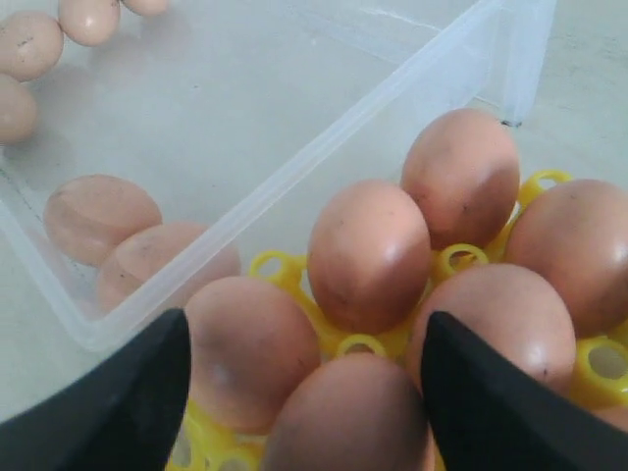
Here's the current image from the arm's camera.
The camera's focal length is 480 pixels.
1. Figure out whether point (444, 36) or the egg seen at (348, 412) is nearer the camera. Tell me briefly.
The nearer one is the egg seen at (348, 412).
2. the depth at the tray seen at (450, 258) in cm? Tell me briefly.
The depth is 16.5 centimeters.
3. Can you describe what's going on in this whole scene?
Brown eggs sit in a yellow holder in the foreground, next to a clear plastic box on a pale surface. More eggs can be seen toward the left, in and through the box. Two dark, blurry shapes at the bottom edge look like the gripper's fingertips, close to the eggs.
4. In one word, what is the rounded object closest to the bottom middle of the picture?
Egg
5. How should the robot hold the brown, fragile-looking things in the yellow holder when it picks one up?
Gently, with a light, even grip.
